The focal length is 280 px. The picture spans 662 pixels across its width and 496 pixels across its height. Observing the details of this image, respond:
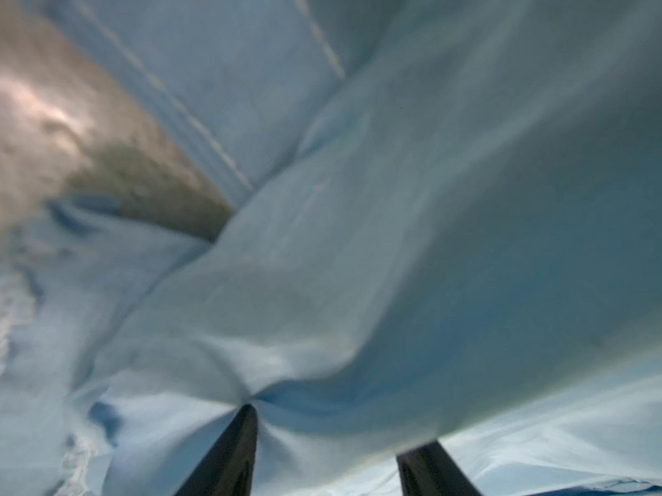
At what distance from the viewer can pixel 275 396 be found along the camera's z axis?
89 millimetres

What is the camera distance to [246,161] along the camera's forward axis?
52 mm

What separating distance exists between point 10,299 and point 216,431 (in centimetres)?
6.4

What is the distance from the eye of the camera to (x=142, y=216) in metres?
0.055

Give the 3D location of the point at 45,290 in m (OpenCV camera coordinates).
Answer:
(-0.058, 0.008, 0.055)

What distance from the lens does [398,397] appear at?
0.085m

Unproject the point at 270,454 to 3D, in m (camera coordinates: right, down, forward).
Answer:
(-0.022, 0.068, 0.096)

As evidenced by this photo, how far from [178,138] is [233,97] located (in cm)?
1.2

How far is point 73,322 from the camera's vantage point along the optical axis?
0.061 m

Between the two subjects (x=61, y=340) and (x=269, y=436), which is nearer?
(x=61, y=340)

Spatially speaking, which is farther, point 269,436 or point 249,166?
point 269,436

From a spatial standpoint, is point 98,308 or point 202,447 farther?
point 202,447

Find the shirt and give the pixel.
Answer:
(448, 215)

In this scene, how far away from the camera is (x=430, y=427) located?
3.25 inches

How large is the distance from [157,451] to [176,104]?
0.330 feet

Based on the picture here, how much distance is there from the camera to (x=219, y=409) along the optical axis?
3.20 inches

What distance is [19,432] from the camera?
0.069 metres

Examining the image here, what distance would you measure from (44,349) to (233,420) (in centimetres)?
4.9
